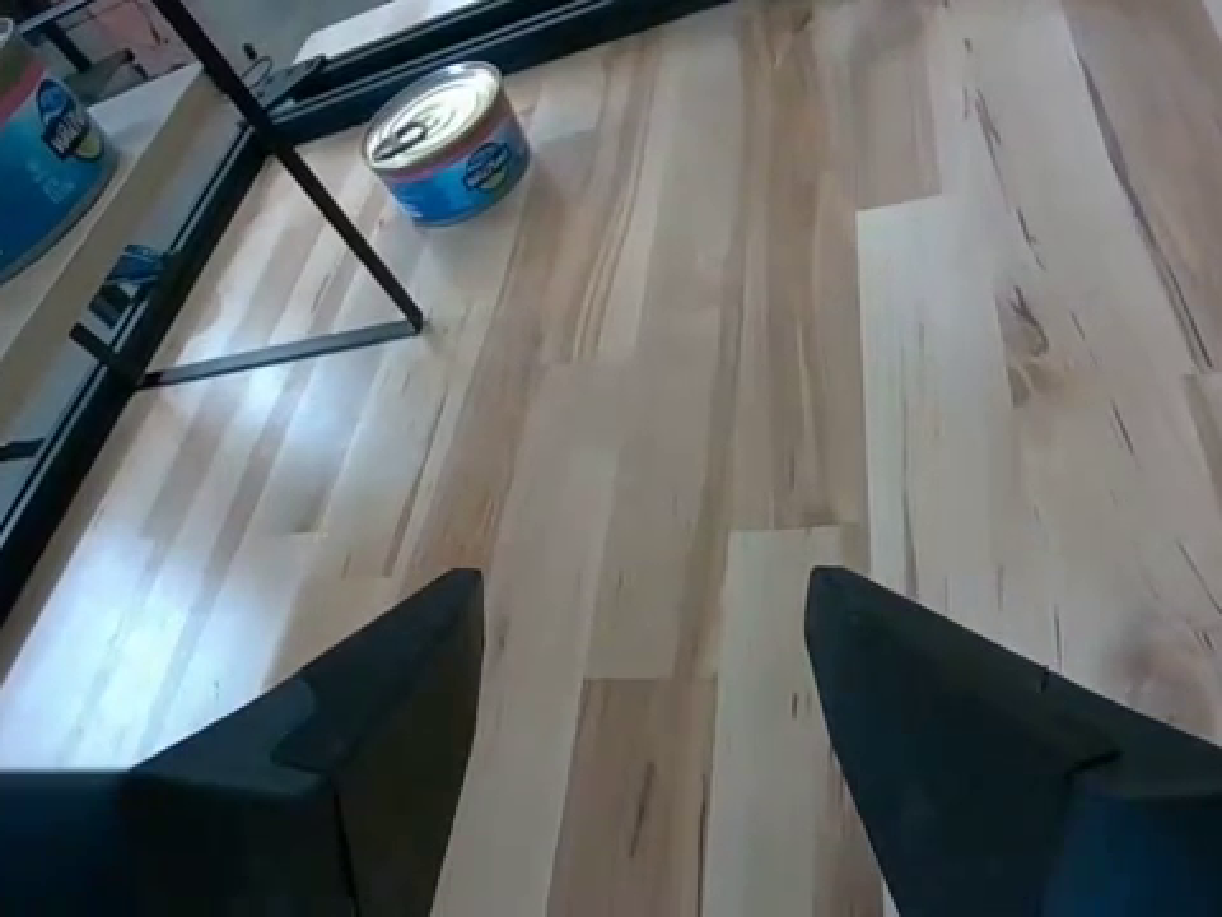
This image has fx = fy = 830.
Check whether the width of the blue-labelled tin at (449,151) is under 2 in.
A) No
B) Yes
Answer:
A
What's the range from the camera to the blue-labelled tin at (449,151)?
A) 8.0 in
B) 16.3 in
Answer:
B
